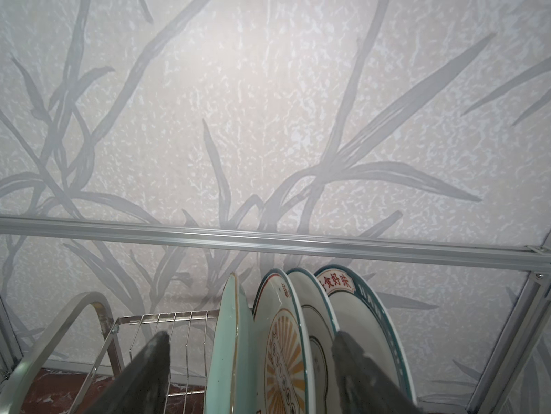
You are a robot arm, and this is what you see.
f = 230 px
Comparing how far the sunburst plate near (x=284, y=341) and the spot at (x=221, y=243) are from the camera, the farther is the spot at (x=221, y=243).
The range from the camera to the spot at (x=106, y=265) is 0.499 m.
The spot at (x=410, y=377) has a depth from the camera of 0.169 m.
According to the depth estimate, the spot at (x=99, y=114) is 0.400 m from the camera.
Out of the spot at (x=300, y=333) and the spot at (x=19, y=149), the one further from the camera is the spot at (x=19, y=149).
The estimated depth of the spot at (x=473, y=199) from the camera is 0.467 m.
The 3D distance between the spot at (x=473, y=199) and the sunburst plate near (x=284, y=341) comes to 0.434 m.
